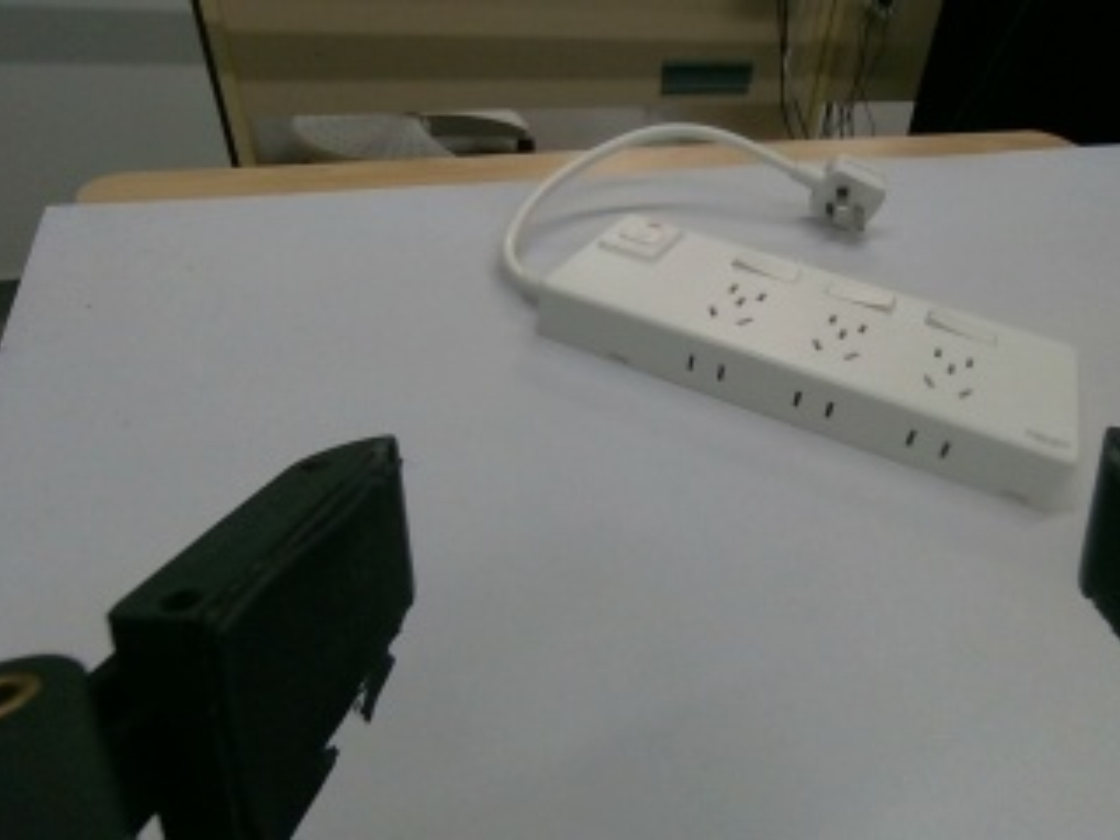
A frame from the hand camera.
Which would a tape measure from the camera show a bigger reading for, the plug at (848, 194) or the white power strip at (925, 383)?
Answer:
the plug
If someone denied that the plug at (848, 194) is farther from the camera than the white power strip at (925, 383), would they be wrong or right?
Answer:
wrong
After a quarter turn clockwise of the image, which of the white power strip at (925, 383) or the plug at (848, 194) lies closer to the left edge?
Answer:
the white power strip
